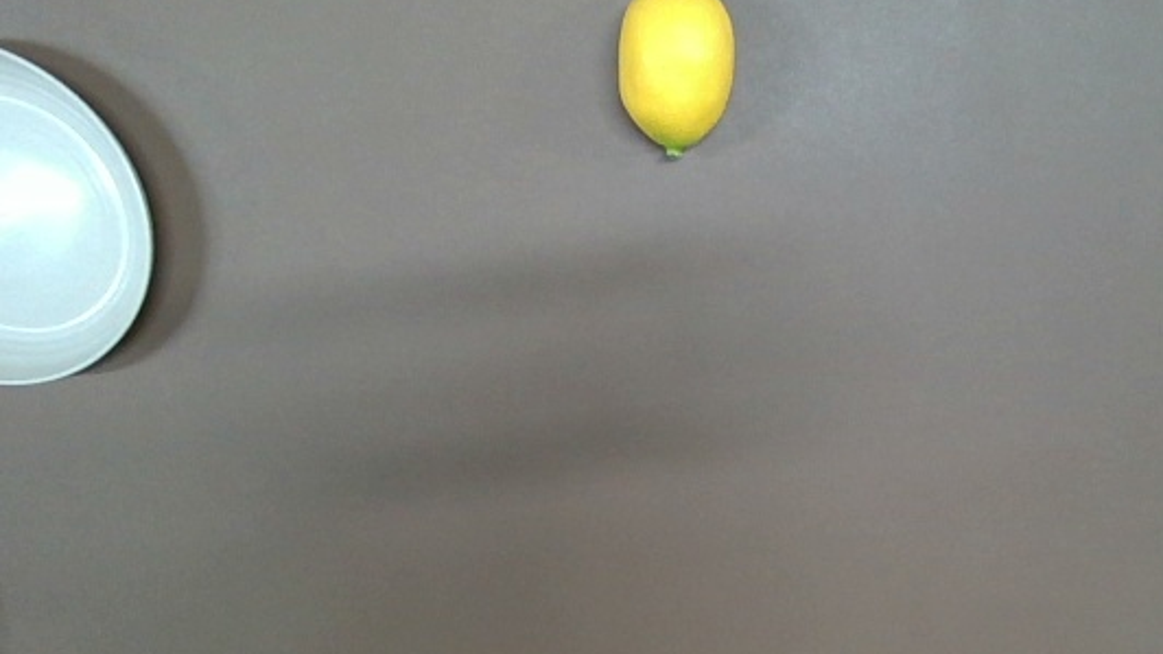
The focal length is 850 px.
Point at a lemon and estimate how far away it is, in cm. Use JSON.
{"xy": [678, 29], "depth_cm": 42.8}
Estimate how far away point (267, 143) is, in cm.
50.3
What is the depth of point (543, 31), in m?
0.49
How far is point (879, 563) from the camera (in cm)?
57.6
